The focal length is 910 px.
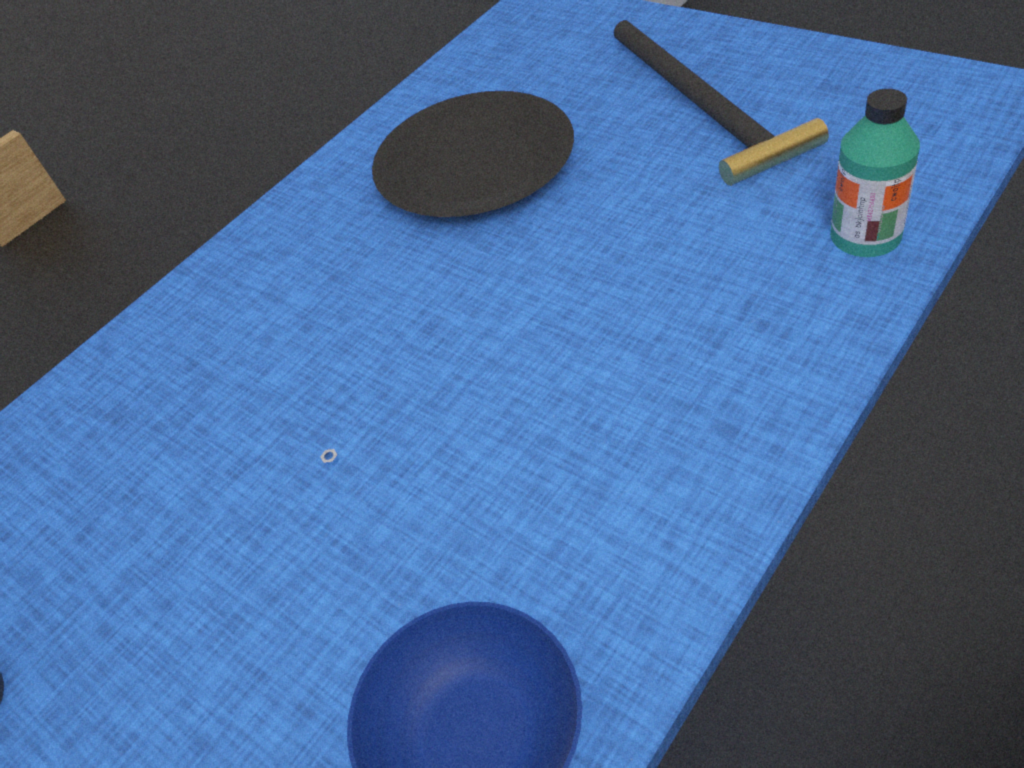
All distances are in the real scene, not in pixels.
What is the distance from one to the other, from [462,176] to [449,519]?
0.431 meters

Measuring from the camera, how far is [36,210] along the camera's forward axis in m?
2.726

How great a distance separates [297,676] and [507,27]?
87.3 cm

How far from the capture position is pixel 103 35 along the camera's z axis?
3513 mm

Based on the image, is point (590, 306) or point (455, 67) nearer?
point (590, 306)

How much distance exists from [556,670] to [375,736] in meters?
0.123

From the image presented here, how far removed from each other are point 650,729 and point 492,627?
0.121 meters

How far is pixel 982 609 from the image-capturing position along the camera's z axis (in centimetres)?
149.8

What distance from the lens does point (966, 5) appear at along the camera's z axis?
103.48 inches

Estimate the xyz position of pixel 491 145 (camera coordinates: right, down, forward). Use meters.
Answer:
(-0.023, -0.265, 1.009)

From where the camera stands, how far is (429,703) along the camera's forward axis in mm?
607

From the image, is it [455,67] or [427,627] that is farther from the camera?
[455,67]

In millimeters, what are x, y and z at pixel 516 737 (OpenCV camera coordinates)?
(3, 227, 583)

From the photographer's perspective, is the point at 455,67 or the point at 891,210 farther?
the point at 455,67

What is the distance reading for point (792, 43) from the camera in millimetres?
1043

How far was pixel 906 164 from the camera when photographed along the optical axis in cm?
73.4

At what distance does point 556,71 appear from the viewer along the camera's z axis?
42.98 inches

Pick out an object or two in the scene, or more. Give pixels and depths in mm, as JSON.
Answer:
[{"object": "plate", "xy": [473, 153], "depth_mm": 1005}]
